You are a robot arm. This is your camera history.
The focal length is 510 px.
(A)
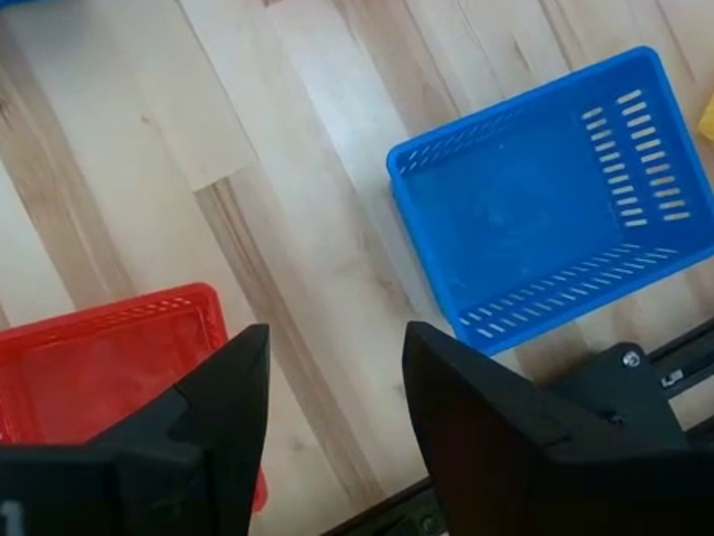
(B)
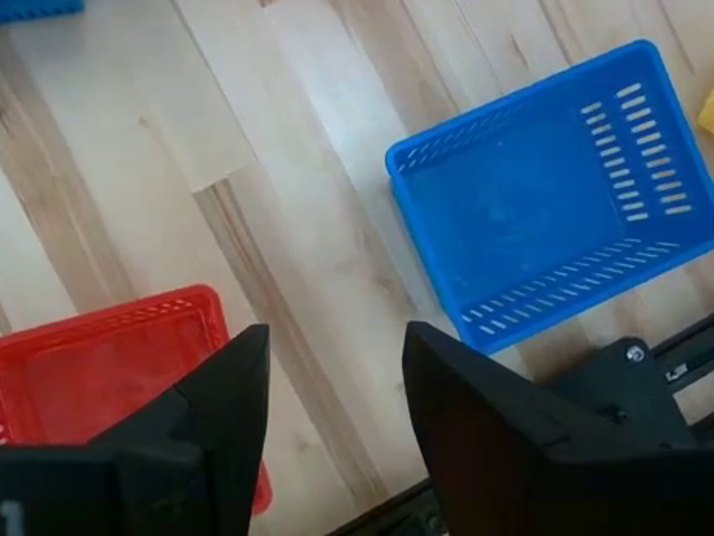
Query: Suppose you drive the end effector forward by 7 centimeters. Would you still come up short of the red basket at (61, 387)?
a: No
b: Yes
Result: b
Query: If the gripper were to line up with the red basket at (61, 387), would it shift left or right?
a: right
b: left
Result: b
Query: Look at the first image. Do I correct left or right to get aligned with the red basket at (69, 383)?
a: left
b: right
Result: a
